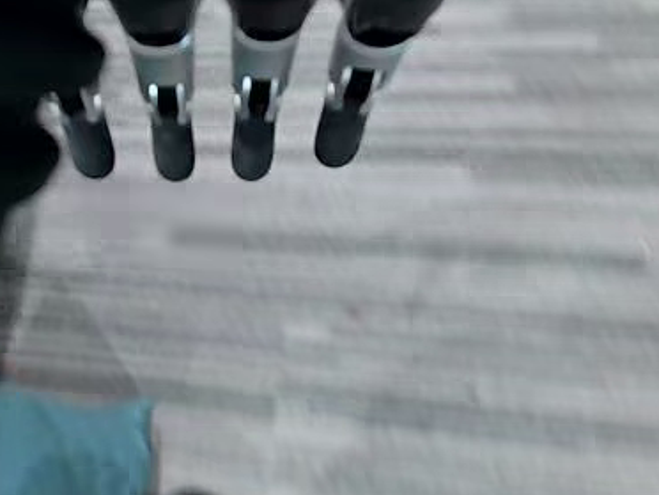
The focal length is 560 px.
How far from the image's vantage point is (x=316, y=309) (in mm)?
637

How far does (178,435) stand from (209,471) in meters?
0.05

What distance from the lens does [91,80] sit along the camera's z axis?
65 mm

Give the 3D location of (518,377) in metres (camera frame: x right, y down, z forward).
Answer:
(0.190, 0.135, 0.630)

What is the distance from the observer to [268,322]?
2.060 feet

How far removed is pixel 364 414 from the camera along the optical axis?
60.5 cm

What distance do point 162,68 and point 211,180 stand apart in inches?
21.90

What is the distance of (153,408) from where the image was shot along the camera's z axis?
57.2 cm

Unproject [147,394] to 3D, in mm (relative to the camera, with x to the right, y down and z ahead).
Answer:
(-195, 160, 578)

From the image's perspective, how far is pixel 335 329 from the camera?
2.073 feet

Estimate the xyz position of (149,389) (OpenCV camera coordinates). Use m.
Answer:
(-0.194, 0.155, 0.580)

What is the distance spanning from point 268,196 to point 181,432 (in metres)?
0.29

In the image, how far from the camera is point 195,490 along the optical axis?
54.4 cm

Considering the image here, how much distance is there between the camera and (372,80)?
0.14 m

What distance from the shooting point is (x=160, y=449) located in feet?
1.82
